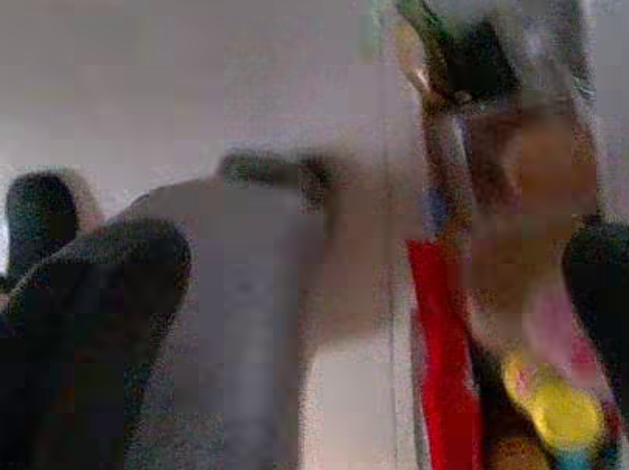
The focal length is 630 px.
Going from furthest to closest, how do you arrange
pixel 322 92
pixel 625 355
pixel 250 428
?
pixel 322 92, pixel 250 428, pixel 625 355

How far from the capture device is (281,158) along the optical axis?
0.613 m

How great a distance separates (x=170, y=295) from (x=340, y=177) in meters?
0.525

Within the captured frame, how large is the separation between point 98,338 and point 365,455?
0.649 meters

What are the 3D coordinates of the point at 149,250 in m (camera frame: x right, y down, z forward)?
(-0.024, 0.002, 0.091)

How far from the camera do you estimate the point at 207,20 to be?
58.8cm

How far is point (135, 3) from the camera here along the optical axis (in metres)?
0.587

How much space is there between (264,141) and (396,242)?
164 millimetres

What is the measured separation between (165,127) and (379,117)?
0.209 metres

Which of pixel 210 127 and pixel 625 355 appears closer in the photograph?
pixel 625 355

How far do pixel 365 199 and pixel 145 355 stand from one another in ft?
1.776

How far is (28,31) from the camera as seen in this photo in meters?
0.595

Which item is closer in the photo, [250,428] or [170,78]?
[250,428]

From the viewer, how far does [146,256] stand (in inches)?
3.50

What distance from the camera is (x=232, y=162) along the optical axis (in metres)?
0.610

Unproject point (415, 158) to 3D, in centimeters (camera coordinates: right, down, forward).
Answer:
(9.8, -7.5, 61.2)

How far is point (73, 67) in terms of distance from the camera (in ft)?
1.973

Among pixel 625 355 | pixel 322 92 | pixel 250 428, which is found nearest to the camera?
pixel 625 355

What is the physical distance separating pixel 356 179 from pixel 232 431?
51.9 cm

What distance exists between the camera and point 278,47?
591mm

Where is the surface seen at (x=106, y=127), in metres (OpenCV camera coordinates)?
(-0.204, -0.105, 0.612)

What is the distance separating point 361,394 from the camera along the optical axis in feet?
2.181

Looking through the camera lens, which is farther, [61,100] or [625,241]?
[61,100]
